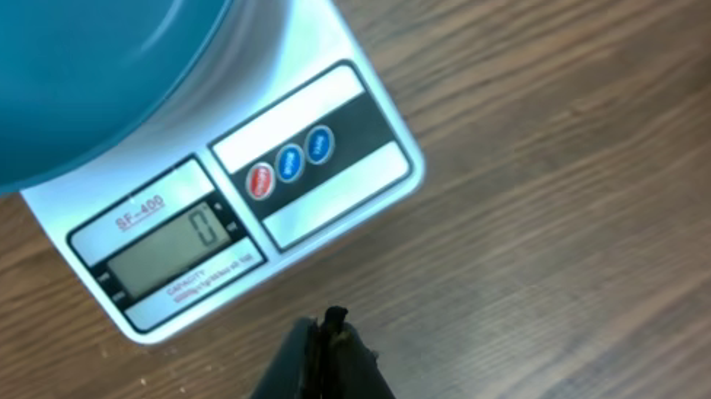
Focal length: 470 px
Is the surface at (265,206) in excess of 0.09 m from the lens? Yes.
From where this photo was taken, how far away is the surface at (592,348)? Approx. 0.23 m.
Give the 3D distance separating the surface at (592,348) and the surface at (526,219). Approx. 0.07 m.
